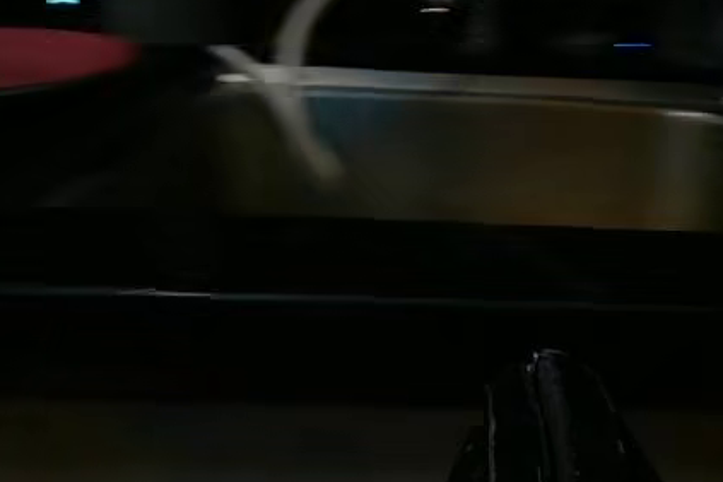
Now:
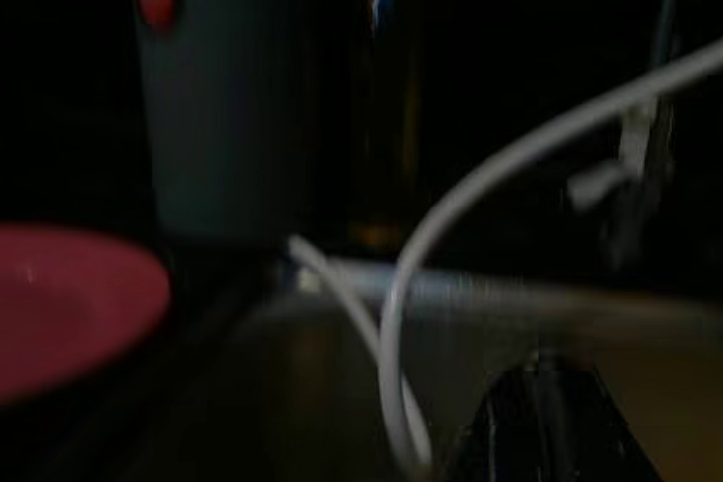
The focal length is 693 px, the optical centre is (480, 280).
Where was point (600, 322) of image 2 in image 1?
[465, 93]
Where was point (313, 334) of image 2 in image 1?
[244, 110]
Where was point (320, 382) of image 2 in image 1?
[254, 148]
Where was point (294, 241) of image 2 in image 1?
[219, 47]
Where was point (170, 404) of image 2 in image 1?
[143, 129]
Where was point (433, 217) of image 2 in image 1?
out of view
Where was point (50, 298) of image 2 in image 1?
[42, 64]
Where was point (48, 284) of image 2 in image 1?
[38, 57]
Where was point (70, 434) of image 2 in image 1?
[81, 121]
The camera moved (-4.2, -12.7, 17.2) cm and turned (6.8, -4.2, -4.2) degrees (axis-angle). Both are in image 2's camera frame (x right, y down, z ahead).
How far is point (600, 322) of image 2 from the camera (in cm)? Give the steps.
Same point in image 1: (465, 93)
Lens distortion: small
Corrected for the turn = (465, 93) rotated by (-6.8, 4.2, 4.2) degrees = (526, 180)
Shift in y = 180 − 322 = -142 px
Pixels from centre = 180 − 280 = -100 px
Depth = (focal length × move down − pixels from centre × move ahead) ÷ shift = (693 × (-12.7) − (-100) × 17.2) ÷ (-142) = (-8801.1 − (-1720)) ÷ (-142) = -7081.1 ÷ (-142) = 49.9 cm
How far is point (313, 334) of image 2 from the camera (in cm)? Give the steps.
Same point in image 1: (244, 110)
Lens distortion: small
Corrected for the turn = (244, 110) rotated by (-6.8, 4.2, 4.2) degrees = (313, 184)
Shift in y = 184 − 334 = -150 px
Pixels from centre = 184 − 280 = -96 px
Depth = (focal length × move down − pixels from centre × move ahead) ÷ shift = (693 × (-12.7) − (-96) × 17.2) ÷ (-150) = (-8801.1 − (-1651.2)) ÷ (-150) = -7149.9 ÷ (-150) = 47.7 cm
